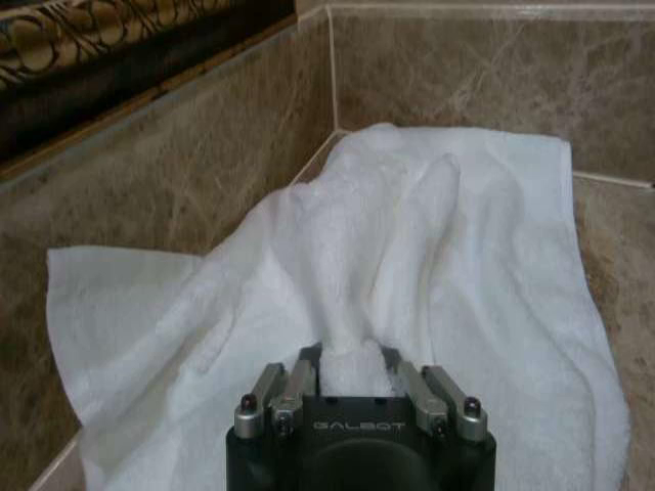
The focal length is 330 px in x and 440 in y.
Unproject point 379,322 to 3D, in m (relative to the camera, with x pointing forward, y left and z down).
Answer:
(0.216, -0.030, 0.035)

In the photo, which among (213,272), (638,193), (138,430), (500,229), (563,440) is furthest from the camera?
(638,193)

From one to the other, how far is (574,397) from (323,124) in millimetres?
339

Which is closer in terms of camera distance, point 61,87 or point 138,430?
point 61,87

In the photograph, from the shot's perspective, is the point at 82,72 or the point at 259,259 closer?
the point at 82,72

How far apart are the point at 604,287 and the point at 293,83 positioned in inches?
12.19

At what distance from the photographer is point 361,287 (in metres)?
0.225

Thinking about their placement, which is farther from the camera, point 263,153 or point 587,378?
point 263,153

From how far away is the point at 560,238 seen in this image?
10.48 inches

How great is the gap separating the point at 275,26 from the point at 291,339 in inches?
8.77

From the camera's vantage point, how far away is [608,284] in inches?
9.89

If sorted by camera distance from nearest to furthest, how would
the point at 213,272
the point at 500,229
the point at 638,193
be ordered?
the point at 213,272
the point at 500,229
the point at 638,193

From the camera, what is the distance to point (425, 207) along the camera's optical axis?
26.6cm

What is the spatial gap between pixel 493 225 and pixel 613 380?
0.112 metres

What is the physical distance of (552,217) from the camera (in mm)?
283

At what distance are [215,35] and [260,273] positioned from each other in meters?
0.136

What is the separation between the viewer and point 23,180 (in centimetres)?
16.7

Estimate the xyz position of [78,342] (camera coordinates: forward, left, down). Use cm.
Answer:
(18.1, 13.9, 3.8)

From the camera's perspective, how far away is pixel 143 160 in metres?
0.220

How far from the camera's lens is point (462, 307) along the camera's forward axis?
8.95 inches

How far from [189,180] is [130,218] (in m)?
0.051

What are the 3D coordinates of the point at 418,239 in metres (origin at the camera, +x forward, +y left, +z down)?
(0.245, -0.063, -0.006)

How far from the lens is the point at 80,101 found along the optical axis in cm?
17.2
